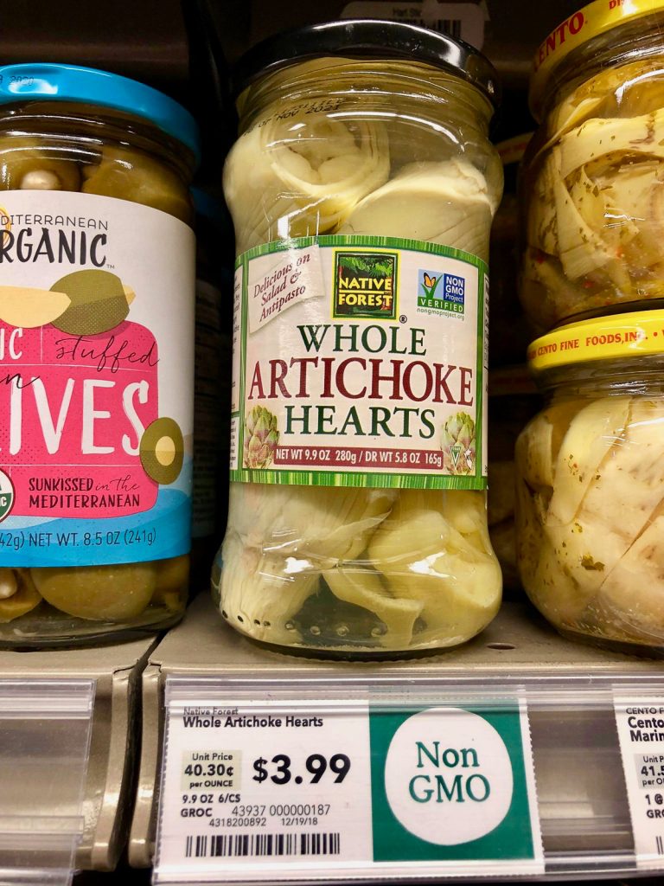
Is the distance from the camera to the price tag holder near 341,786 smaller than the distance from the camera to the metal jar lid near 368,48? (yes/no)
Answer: yes
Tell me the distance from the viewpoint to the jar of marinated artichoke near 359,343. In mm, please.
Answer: 197 mm
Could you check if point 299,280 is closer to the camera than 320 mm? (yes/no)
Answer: yes
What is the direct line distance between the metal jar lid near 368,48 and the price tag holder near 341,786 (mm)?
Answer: 164 mm
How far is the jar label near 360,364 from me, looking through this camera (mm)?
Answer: 197 mm
